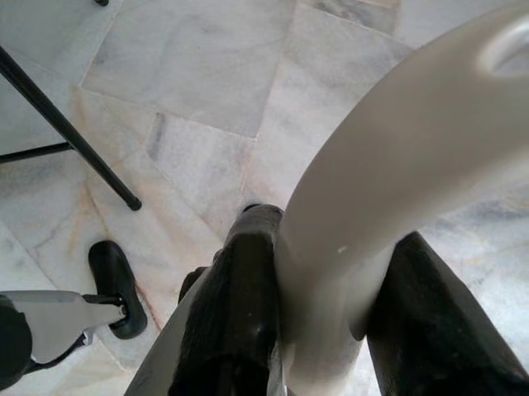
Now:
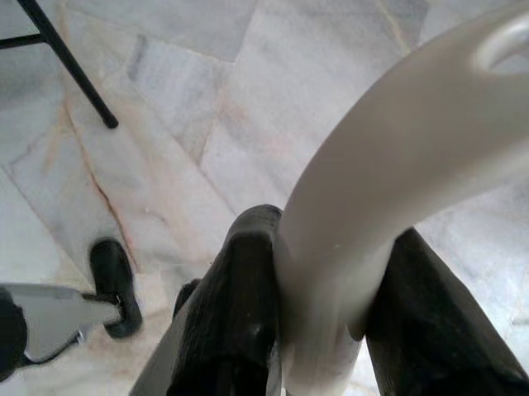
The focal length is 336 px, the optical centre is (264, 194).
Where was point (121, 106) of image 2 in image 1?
[143, 186]
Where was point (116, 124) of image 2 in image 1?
[140, 205]
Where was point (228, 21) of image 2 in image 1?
[247, 96]
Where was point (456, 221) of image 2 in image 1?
[485, 289]
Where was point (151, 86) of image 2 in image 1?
[173, 164]
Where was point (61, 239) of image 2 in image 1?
hidden
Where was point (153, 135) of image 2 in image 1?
[177, 214]
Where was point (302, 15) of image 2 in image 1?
[322, 86]
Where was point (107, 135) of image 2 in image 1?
[131, 216]
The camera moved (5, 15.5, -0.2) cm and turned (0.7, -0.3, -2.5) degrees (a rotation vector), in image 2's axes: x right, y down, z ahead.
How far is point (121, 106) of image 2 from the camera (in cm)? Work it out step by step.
Same point in image 1: (143, 186)
Lens distortion: small
With the camera's turn undone = (143, 186) rotated by (-0.7, 0.3, 2.5) degrees = (145, 185)
Disparity in y = 185 - 106 = 79 px
Pixels from centre = 185 - 194 = -9 px
Depth = (focal length * move down - pixels from centre * move ahead) / disparity = (336 * 15.5 - (-9) * (-0.2)) / 79 = (5208 - 1.8) / 79 = 5206.2 / 79 = 65.9 cm
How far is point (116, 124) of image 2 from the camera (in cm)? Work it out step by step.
Same point in image 1: (140, 205)
Lens distortion: small
With the camera's turn undone = (140, 205) rotated by (-0.7, 0.3, 2.5) degrees = (141, 204)
Disparity in y = 204 - 124 = 80 px
Pixels from centre = 204 - 194 = 10 px
Depth = (focal length * move down - pixels from centre * move ahead) / disparity = (336 * 15.5 - 10 * (-0.2)) / 80 = (5208 - (-2)) / 80 = 5210 / 80 = 65.1 cm
